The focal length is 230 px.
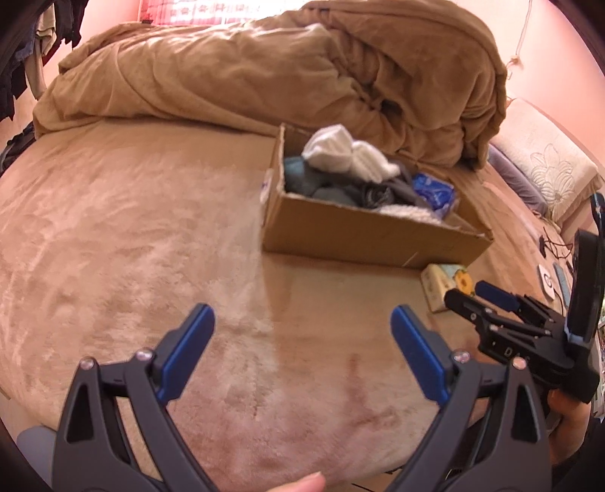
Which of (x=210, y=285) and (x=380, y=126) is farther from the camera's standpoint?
(x=380, y=126)

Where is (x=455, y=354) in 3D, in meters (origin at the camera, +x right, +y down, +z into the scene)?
(0.060, 0.043, 0.068)

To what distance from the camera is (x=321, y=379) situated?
14.5 cm

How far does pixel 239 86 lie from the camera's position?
0.959 feet

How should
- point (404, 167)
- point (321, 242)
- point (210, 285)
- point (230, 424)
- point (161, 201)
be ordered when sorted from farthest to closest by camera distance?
1. point (404, 167)
2. point (161, 201)
3. point (321, 242)
4. point (210, 285)
5. point (230, 424)

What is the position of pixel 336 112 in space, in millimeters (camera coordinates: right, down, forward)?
(60, -224, 344)

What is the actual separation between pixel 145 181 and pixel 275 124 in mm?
227

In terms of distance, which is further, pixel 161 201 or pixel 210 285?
pixel 161 201

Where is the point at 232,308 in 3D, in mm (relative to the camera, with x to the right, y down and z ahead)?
(-50, 46, 160)

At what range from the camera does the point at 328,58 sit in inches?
11.72

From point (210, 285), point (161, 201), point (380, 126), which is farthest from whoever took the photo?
point (380, 126)

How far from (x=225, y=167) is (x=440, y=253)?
0.26 meters

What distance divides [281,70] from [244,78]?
0.06 metres

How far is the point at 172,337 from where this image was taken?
0.08 metres

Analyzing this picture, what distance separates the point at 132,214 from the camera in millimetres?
187

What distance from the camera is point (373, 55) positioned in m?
0.30

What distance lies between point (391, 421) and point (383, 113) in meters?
0.50

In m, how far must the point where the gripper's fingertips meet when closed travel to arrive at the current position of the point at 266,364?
0.05

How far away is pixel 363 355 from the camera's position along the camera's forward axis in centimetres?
16.3

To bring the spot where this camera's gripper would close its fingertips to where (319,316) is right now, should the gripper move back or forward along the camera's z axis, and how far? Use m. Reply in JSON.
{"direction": "forward", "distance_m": 0.044}

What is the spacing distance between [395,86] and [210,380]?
48.5 cm

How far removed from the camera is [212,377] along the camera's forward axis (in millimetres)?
129

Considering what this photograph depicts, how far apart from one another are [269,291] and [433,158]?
0.51m

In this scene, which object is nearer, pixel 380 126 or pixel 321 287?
pixel 321 287

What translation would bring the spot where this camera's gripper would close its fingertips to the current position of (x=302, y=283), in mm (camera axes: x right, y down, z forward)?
(2, -3, 57)

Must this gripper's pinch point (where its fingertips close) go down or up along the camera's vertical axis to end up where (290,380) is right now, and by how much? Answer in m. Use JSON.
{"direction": "down", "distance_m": 0.058}

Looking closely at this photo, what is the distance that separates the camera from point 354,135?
386 mm
